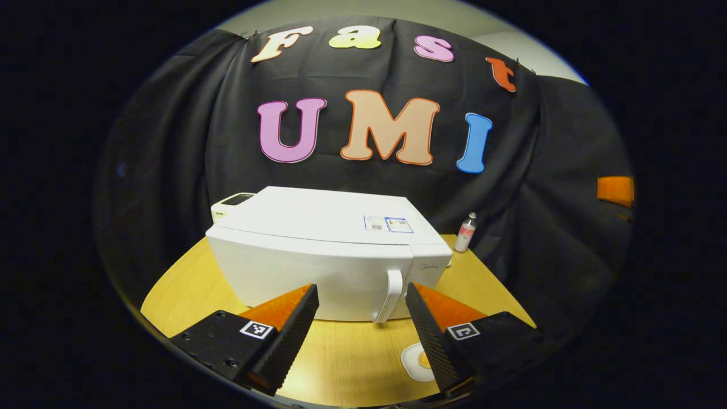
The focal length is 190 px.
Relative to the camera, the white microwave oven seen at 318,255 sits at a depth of 9 in.
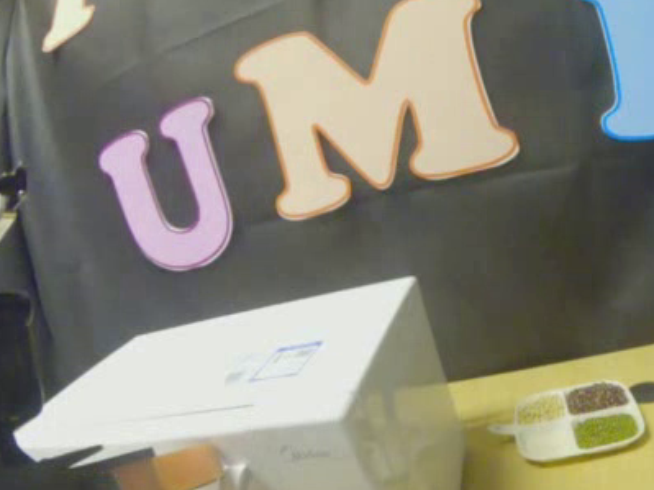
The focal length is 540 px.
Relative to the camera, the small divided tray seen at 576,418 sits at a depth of 21 in.
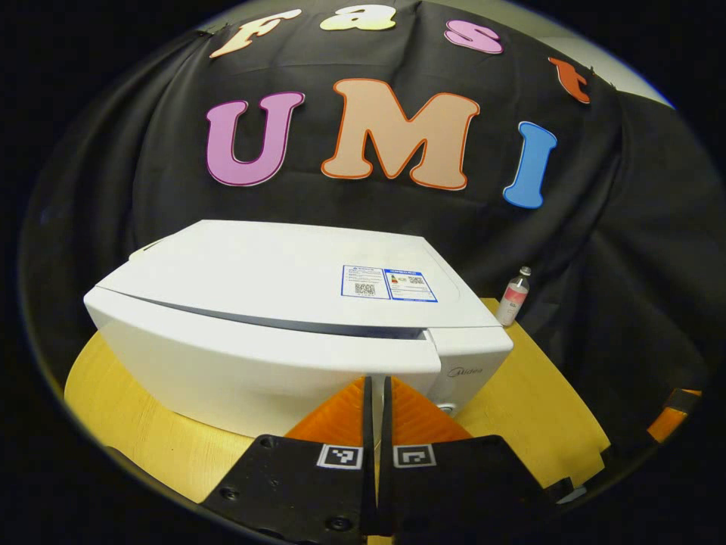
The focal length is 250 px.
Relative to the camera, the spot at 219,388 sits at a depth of 6 in.
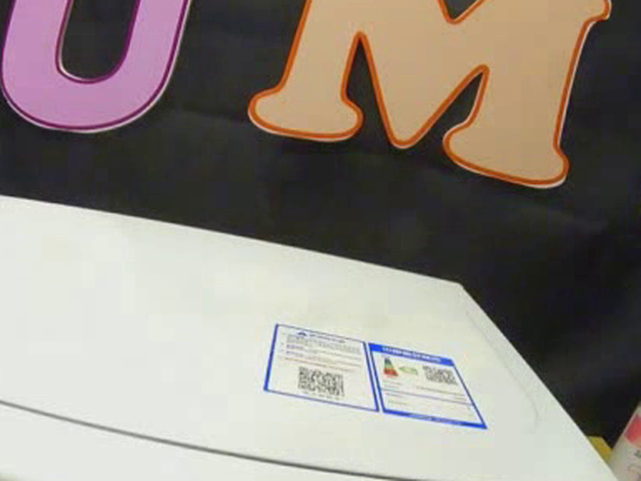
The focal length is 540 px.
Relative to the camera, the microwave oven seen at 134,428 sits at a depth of 5 in.
